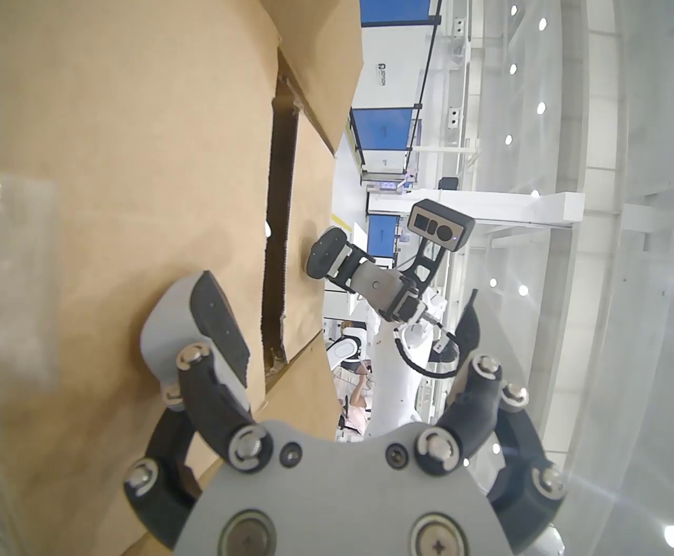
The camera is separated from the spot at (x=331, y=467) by 5.6 cm.
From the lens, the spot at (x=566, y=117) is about 380.3 cm away.
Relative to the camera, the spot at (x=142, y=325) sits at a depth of 8.5 cm.
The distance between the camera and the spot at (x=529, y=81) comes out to 432.5 cm.
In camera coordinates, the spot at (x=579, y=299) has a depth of 398.8 cm.
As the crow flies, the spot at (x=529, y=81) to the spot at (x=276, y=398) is 657.3 cm.
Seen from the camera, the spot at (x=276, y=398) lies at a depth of 21.2 cm.
